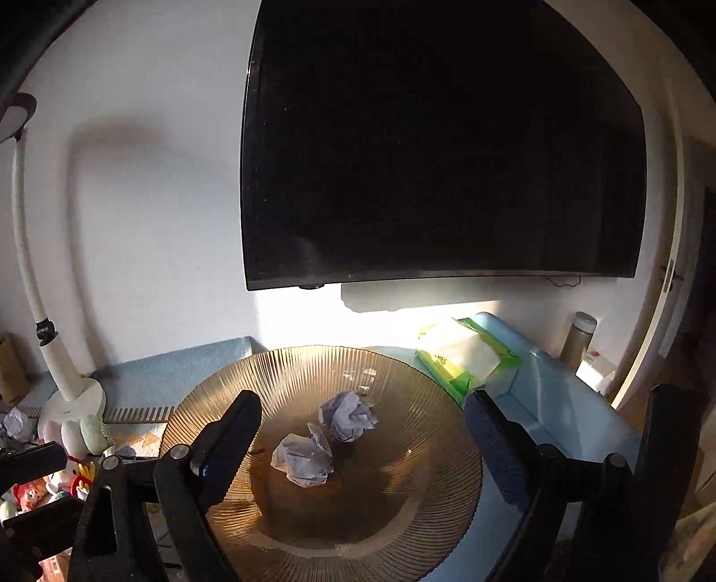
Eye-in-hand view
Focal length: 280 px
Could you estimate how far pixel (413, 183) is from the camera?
23.7 cm
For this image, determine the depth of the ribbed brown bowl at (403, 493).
20.8 cm
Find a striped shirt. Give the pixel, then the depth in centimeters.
This photo doesn't show any striped shirt.
